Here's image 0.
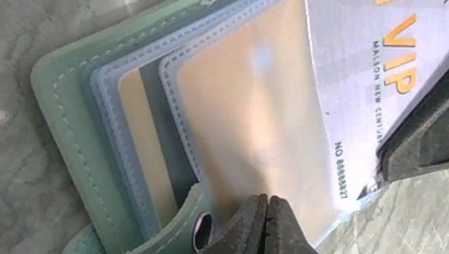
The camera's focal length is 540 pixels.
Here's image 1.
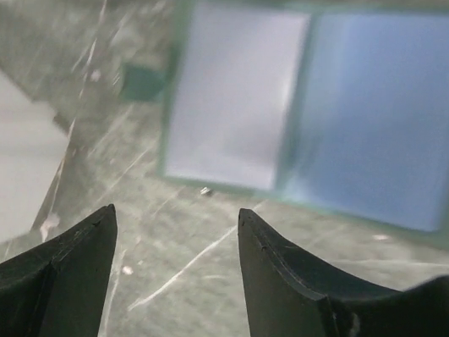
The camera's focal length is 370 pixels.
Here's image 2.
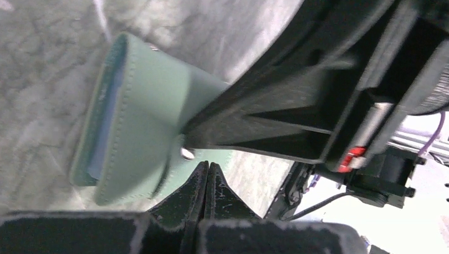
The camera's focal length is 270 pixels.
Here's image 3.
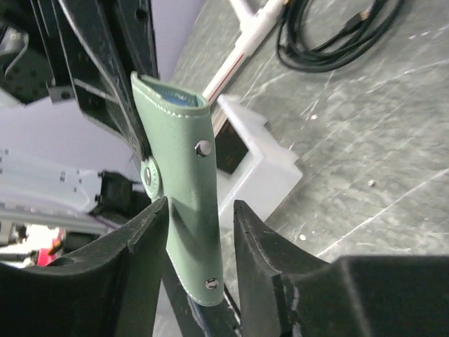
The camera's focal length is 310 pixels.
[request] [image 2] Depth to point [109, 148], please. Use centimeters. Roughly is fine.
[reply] Its depth is about 12 cm.
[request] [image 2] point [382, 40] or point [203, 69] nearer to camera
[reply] Closer: point [382, 40]
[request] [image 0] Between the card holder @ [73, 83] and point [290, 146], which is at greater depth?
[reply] Looks like point [290, 146].
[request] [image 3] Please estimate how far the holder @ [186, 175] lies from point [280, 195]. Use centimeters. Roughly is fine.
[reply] It comes to 25 cm.
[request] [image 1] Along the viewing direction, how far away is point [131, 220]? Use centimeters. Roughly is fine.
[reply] About 26 cm.
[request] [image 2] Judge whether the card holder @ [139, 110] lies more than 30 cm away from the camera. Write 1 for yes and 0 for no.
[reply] 0
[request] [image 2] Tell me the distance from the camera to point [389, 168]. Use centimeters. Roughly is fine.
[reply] I'd say 37 cm.
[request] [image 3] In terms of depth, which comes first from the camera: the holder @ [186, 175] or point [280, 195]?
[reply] The holder @ [186, 175] is closer to the camera.
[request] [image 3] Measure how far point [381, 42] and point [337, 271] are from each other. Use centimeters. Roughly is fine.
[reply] Roughly 35 cm in a straight line.
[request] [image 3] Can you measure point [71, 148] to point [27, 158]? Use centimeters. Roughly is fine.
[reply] Estimated: 34 cm.
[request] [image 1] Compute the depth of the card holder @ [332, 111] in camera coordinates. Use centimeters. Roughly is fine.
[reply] It's 19 cm away.
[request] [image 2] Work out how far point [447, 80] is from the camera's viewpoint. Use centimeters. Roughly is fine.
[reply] Estimated at 13 cm.
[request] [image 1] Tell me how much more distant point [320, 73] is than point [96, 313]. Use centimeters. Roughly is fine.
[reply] by 7 cm
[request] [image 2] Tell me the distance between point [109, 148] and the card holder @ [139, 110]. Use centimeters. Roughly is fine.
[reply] It's about 2 cm.
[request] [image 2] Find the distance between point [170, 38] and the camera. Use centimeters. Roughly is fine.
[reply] About 15 cm.
